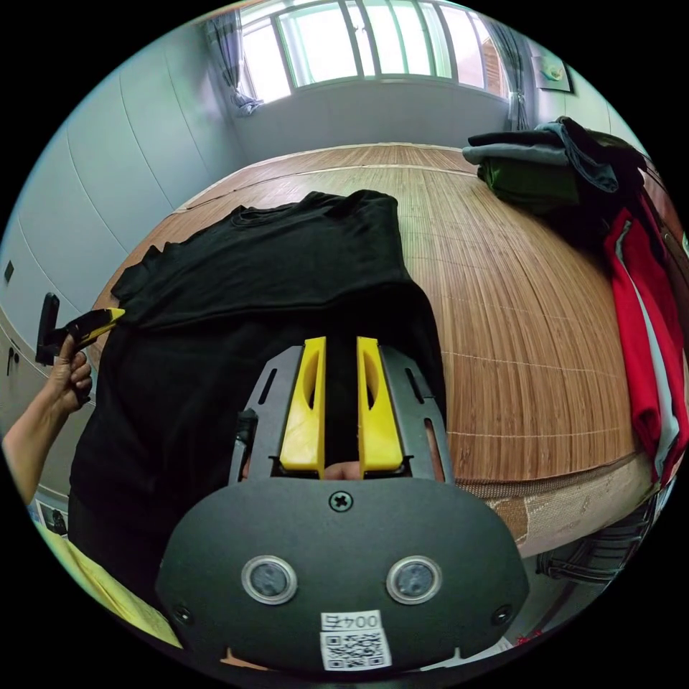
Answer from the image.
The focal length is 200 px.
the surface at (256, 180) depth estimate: 1041mm
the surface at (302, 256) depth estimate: 410mm
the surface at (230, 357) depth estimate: 299mm
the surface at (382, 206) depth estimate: 423mm
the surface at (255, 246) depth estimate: 474mm
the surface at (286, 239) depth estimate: 463mm
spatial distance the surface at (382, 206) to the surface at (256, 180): 1248mm
